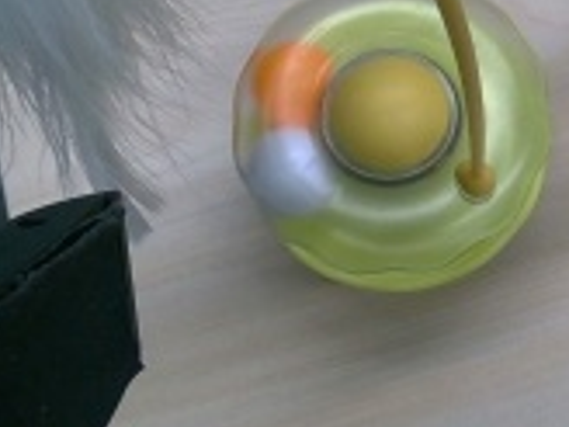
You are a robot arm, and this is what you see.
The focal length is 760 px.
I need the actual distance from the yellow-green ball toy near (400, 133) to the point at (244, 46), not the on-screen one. 9.6 cm
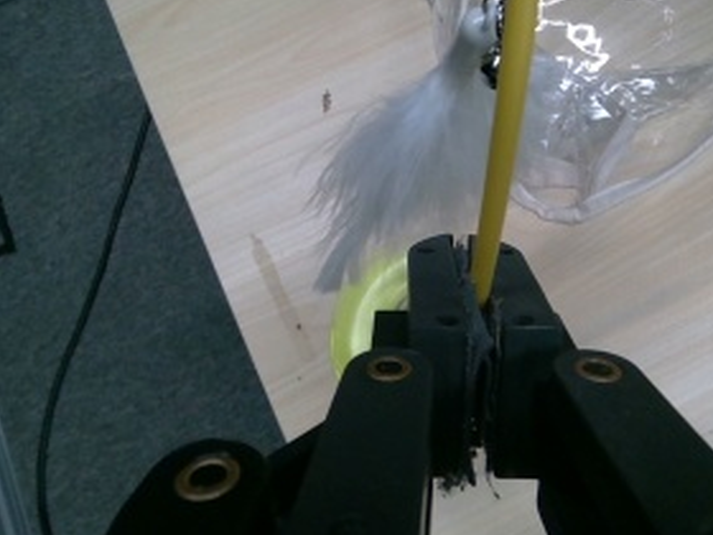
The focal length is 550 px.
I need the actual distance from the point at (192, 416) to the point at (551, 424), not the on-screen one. 100.1 cm
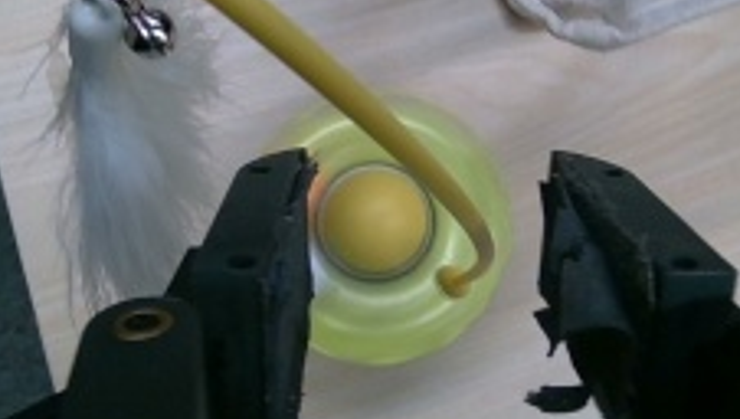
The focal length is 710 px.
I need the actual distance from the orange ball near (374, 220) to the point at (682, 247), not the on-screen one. 13.9 cm
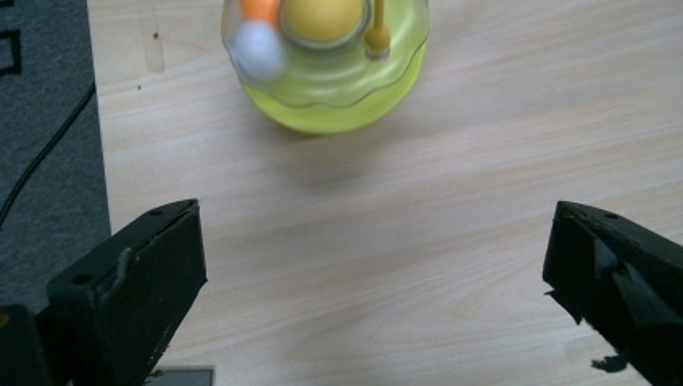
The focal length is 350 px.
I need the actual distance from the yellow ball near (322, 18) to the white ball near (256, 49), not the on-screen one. 3.0 cm
